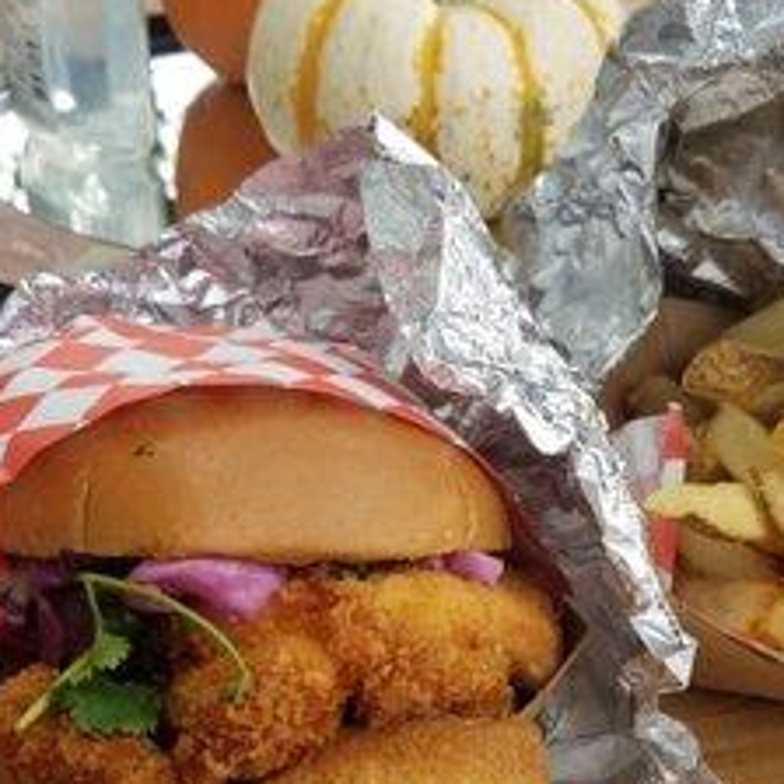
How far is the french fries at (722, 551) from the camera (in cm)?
37.3
